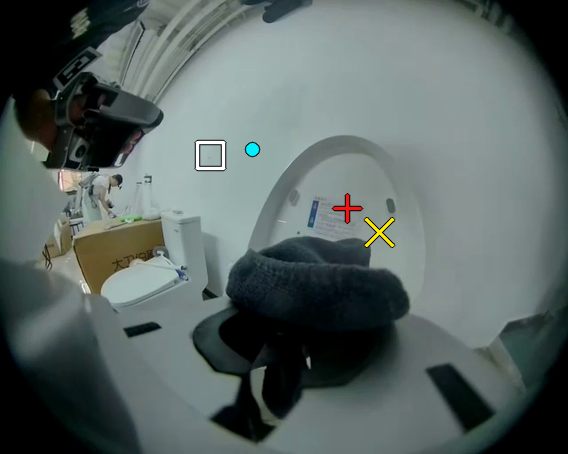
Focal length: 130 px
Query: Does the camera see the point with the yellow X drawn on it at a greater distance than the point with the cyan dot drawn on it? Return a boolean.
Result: False
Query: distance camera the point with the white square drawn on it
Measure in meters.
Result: 0.650
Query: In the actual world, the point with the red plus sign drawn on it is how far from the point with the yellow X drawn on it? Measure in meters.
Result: 0.097
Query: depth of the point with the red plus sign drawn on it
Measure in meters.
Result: 0.319
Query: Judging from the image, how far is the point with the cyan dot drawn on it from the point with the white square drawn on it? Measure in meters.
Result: 0.328
